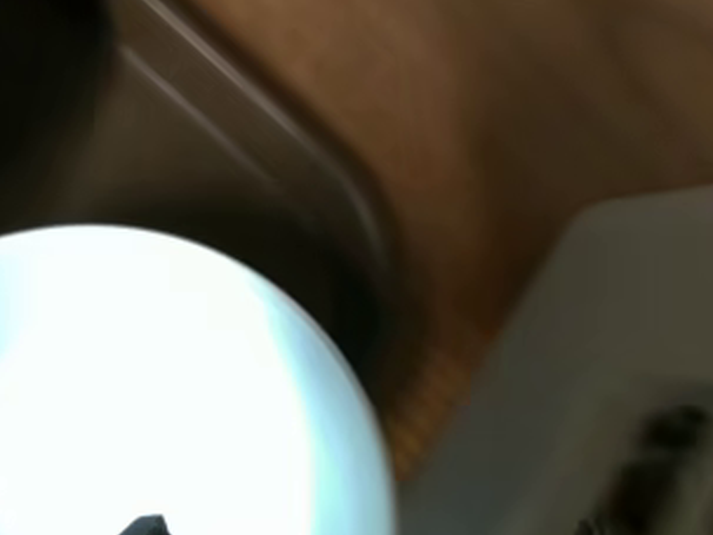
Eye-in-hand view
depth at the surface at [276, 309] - 17 cm
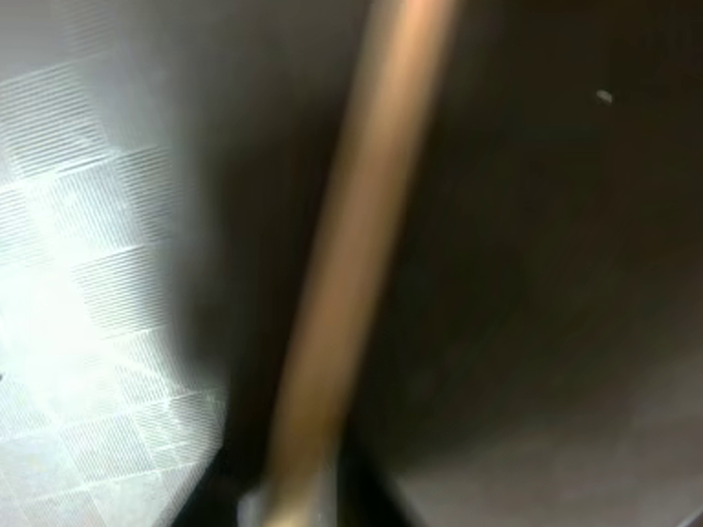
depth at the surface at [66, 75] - 7 cm
